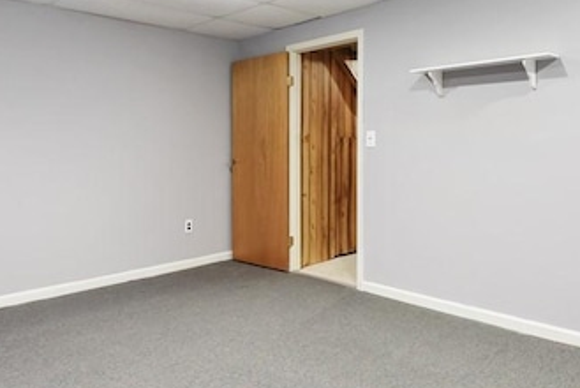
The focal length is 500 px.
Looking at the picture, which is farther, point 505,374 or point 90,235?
point 90,235

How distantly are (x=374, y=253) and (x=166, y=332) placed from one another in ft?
5.82

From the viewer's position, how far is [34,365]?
2.69 m

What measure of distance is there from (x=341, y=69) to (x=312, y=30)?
2.98 ft

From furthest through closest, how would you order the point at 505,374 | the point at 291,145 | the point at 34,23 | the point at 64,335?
the point at 291,145 > the point at 34,23 > the point at 64,335 > the point at 505,374

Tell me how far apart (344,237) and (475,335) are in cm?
243

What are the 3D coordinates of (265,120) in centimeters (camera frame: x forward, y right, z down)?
(485, -25, -71)

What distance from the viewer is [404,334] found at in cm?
322

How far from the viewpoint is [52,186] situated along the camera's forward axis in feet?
12.9

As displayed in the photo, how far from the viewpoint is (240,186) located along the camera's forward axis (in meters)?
5.14

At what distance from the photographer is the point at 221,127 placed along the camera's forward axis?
5136mm

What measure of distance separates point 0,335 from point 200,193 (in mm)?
2271

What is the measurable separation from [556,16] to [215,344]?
112 inches

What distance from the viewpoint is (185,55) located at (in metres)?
4.79

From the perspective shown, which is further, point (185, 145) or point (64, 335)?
point (185, 145)

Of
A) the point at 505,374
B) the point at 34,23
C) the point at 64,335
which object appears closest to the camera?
the point at 505,374

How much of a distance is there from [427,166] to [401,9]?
1201mm

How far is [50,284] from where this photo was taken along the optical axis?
394cm

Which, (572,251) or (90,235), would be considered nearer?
(572,251)

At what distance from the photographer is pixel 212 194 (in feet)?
16.7

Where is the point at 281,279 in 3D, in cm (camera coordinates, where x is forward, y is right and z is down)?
(452, -9, 77)

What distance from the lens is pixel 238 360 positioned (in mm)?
2789

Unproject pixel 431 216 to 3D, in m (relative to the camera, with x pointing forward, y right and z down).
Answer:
(3.73, 1.03, 0.16)
